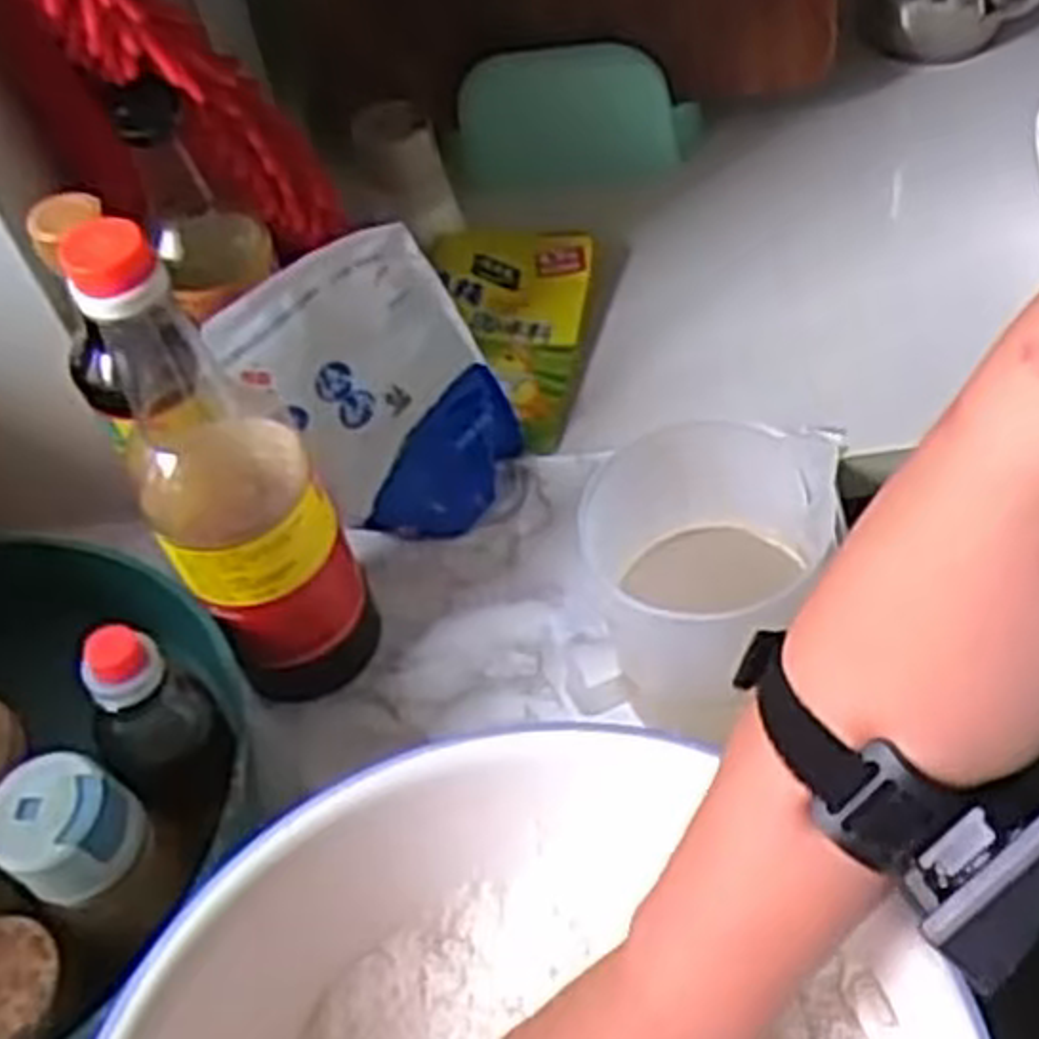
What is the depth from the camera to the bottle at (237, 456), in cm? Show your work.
Opposite edges: (88, 218), (332, 691)
True size parallel to the image plane ~ 24.2 cm
Size in pixels = sqrt((332 - 88)**2 + (691 - 218)**2) = 532 px
Focal length ~ 1370 px
Depth = focal length * true size / size in pixels = 1370 * 24.2 / 532 = 62.3 cm
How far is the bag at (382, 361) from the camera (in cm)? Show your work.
Opposite edges: (292, 262), (474, 527)
True size parallel to the image plane ~ 16.8 cm
Size in pixels = sqrt((474 - 292)**2 + (527 - 262)**2) = 321 px
Depth = focal length * true size / size in pixels = 1370 * 16.8 / 321 = 71.7 cm
